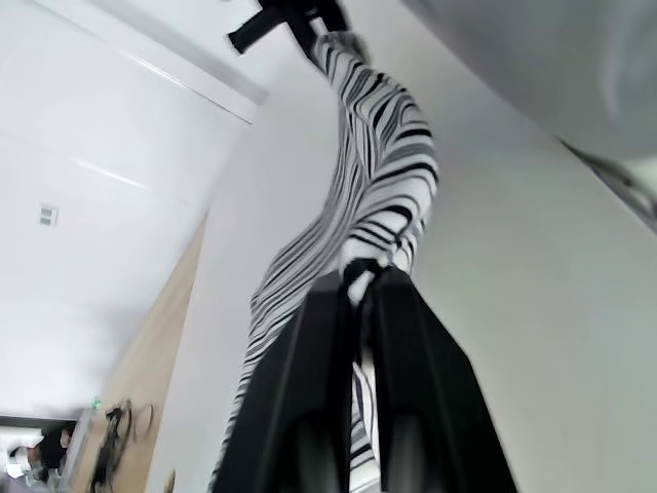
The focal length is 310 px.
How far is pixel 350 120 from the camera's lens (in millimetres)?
164

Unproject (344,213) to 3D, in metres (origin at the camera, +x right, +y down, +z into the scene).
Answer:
(0.002, -0.031, 0.189)

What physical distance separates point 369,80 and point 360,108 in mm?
12

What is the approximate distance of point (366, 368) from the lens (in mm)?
80

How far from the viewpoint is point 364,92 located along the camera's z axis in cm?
14.5

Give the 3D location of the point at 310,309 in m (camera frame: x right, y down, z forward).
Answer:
(-0.007, 0.010, 0.069)

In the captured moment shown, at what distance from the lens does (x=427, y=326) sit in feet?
0.214

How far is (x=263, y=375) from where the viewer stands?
0.061m

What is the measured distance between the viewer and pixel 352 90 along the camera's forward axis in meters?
0.154

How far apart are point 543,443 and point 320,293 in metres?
0.129

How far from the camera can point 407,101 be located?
0.116 m

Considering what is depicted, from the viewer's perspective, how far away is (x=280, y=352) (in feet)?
0.206

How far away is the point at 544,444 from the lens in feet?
0.433

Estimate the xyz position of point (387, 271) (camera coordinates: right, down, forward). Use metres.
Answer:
(0.012, 0.002, 0.078)
